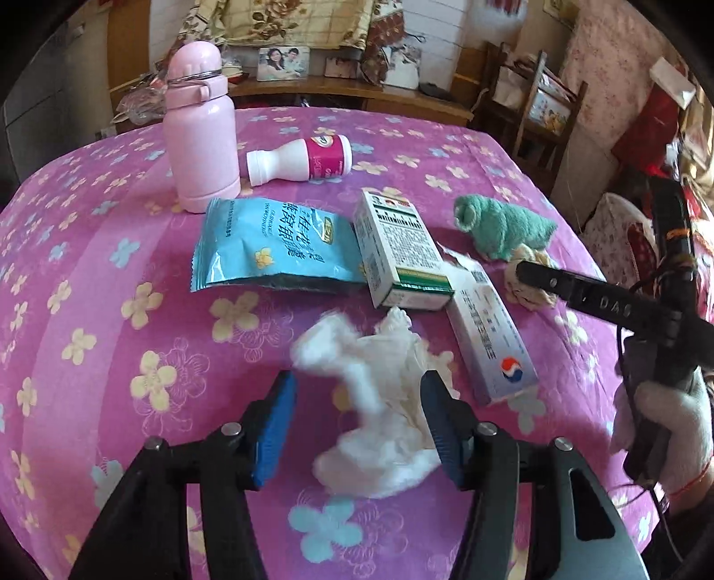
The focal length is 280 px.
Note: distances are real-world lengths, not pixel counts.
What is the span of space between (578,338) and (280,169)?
344 mm

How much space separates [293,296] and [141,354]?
11.8cm

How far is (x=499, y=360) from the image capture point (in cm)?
15.6

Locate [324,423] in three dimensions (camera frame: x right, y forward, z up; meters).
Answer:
(-0.017, 0.139, -0.064)

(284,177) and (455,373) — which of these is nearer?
(455,373)

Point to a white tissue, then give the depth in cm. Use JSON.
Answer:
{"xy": [379, 415], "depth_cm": 13.8}

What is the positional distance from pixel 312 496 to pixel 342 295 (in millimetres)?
131

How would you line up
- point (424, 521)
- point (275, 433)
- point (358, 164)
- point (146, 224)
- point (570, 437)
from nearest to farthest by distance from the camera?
point (275, 433) → point (424, 521) → point (570, 437) → point (146, 224) → point (358, 164)

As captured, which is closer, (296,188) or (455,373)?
(455,373)

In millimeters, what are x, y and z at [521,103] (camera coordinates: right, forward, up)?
(794, 856, 975)

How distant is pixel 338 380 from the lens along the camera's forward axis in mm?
156

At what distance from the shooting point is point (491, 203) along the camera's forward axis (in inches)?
8.16

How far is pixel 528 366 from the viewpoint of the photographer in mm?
156

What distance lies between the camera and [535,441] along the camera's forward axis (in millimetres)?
142

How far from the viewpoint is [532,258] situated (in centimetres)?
19.2

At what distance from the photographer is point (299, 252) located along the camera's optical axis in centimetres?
15.3

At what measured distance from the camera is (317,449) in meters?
0.130

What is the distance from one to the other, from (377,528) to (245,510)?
3.86 inches
